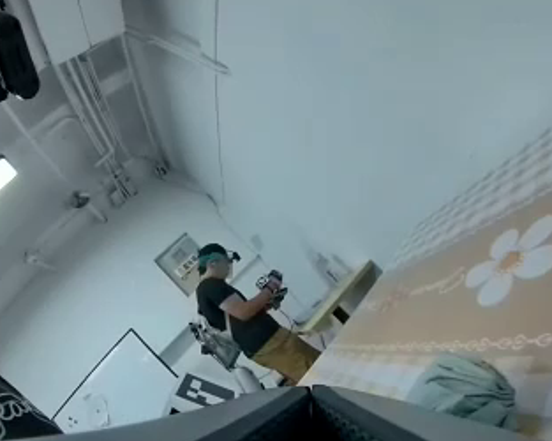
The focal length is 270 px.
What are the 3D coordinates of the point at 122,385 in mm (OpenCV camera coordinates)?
(-1305, 1301, 1822)

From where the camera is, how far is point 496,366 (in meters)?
0.197

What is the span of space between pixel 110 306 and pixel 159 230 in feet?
3.165

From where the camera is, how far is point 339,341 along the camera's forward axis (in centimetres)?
73.8

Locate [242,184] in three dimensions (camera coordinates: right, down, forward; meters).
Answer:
(-0.277, -0.299, 2.217)

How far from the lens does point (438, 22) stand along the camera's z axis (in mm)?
586

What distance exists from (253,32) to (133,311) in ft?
8.606

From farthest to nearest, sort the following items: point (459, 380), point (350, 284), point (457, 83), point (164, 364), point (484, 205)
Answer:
point (164, 364) → point (350, 284) → point (457, 83) → point (484, 205) → point (459, 380)

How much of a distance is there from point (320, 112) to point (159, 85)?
1.680m

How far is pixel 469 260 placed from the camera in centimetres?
42.2

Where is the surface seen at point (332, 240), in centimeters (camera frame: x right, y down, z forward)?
(38.0, 13.4, 176.9)

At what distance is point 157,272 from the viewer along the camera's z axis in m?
2.726

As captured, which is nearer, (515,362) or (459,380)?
(459,380)

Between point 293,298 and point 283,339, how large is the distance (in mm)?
1405

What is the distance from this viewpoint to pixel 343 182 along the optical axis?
1329mm

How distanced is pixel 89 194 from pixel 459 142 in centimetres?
278.2

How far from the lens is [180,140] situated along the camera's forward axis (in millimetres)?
2573

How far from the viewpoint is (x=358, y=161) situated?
1166mm

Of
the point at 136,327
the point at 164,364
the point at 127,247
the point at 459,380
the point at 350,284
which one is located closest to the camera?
the point at 459,380

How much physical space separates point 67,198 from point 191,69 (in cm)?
193.9

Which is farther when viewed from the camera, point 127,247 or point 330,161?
point 127,247

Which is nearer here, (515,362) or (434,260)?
(515,362)

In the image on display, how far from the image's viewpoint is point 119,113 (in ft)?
7.765
